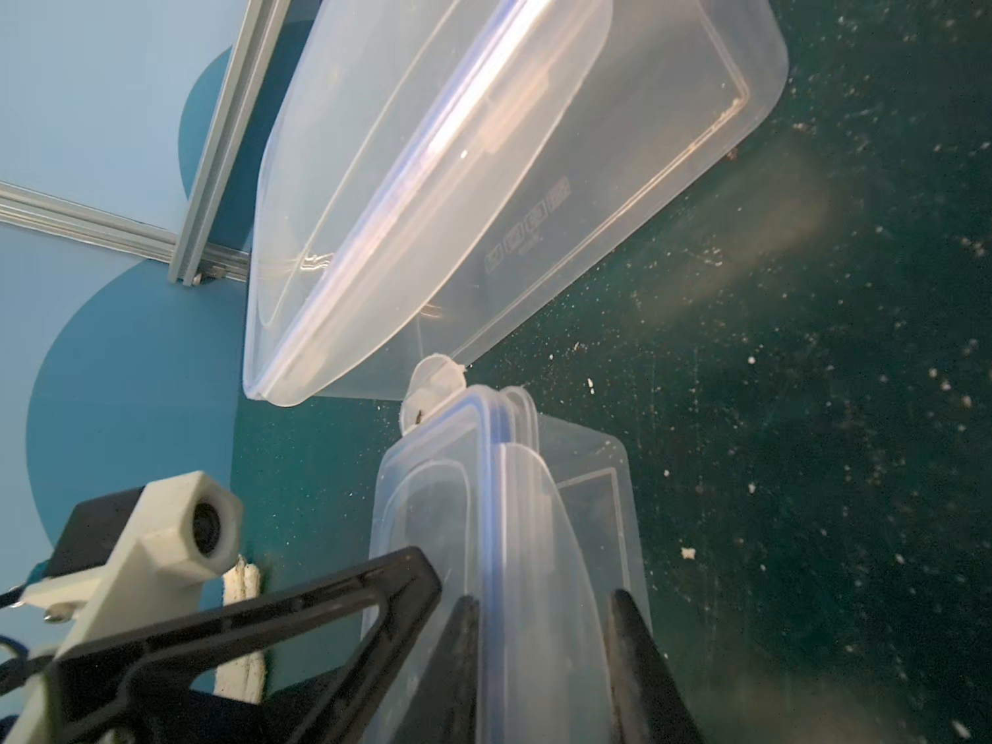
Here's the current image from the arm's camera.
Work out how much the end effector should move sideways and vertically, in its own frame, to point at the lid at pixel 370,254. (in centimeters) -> 5 cm to the left, 6 cm up.
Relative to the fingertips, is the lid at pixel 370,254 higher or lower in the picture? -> Higher.
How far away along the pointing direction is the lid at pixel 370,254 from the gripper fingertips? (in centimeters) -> 7 cm.
